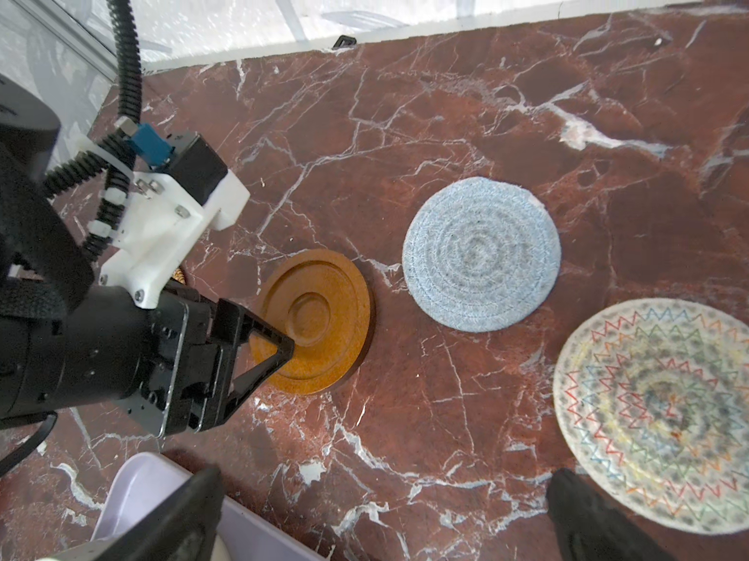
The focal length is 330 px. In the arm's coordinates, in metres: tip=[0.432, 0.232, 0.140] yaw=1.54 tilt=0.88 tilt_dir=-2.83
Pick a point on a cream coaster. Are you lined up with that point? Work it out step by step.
Cream coaster: at (679, 414)
Spot straight below the gripper: (453, 449)
Offset right in the image ≈ 0.118 m
Offset up in the image ≈ 0.018 m
Image right, in the arm's axes = (cos(yaw), sin(yaw)) = (cos(1.54), sin(1.54)) = (0.031, 1.000)
Image up, in the arm's axes = (-sin(yaw), cos(yaw)) = (-1.000, 0.031)
Move = offset right × image right + offset up × image up = 0.118 × (0.031, 1.000) + 0.018 × (-1.000, 0.031) = (-0.014, 0.119) m
Goal = tip + move = (0.432, 0.232) + (-0.014, 0.119) = (0.418, 0.351) m
Distance to move = √((-0.014)² + 0.119²) = 0.120 m
Lined up (within 0.02 m)? 0.120 ≥ 0.02, so no
